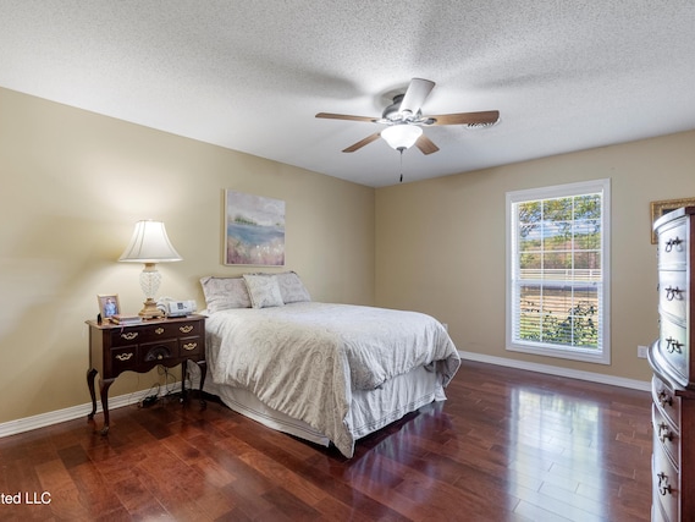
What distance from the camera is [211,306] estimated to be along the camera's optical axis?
10.9ft

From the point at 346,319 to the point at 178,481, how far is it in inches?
56.0

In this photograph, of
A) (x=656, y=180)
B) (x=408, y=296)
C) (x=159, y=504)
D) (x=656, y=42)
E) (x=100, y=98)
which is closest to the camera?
(x=159, y=504)

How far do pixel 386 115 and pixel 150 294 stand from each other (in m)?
2.37

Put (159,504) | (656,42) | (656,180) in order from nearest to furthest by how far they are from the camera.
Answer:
(159,504), (656,42), (656,180)

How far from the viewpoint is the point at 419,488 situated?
6.24 feet

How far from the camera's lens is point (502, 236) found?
4.45 m

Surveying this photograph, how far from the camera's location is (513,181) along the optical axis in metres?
4.38

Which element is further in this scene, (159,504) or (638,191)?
(638,191)

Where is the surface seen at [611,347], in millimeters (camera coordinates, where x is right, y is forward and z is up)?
(2650, 3755, -873)

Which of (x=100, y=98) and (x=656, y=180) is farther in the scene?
(x=656, y=180)

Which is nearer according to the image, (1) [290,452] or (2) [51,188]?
(1) [290,452]

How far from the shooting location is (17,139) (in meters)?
2.50

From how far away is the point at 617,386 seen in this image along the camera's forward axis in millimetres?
3665

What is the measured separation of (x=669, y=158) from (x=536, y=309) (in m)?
1.89

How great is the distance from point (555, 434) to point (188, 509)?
2351 mm

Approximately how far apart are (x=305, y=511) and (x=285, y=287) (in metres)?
2.45

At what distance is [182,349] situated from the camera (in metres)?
2.81

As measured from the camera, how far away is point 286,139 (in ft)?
11.6

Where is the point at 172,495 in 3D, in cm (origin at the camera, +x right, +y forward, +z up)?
(-88, 179, -118)

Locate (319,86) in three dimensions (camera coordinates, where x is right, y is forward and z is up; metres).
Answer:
(-0.20, 2.50, 1.21)

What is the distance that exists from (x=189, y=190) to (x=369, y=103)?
191 cm

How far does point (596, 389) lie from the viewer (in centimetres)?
357
